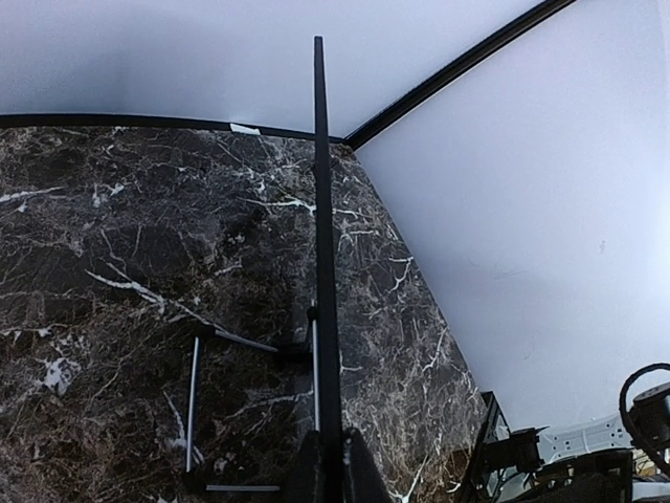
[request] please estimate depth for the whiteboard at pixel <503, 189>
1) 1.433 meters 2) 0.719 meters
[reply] 2
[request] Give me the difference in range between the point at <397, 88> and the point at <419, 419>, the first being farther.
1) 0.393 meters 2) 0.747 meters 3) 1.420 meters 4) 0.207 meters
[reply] 4
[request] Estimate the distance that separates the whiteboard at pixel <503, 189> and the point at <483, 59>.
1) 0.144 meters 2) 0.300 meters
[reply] 2
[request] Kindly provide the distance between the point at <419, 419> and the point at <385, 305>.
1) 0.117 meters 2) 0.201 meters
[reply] 2
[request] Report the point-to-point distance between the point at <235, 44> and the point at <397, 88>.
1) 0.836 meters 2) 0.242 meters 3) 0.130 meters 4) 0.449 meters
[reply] 4
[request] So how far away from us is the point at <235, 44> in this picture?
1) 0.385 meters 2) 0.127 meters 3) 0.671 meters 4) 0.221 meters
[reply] 1
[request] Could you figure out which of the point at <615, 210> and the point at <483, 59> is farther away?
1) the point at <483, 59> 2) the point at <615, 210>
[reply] 1
